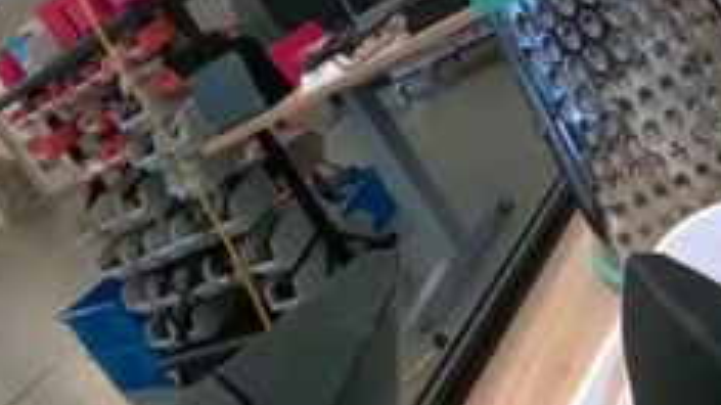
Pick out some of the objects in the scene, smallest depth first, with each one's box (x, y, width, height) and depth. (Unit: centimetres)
red storage bin: [267, 21, 61, 65], 295.6 cm
blue storage bin: [341, 169, 58, 64], 364.1 cm
blue storage bin: [95, 347, 80, 46], 382.8 cm
blue storage bin: [61, 279, 86, 77], 385.1 cm

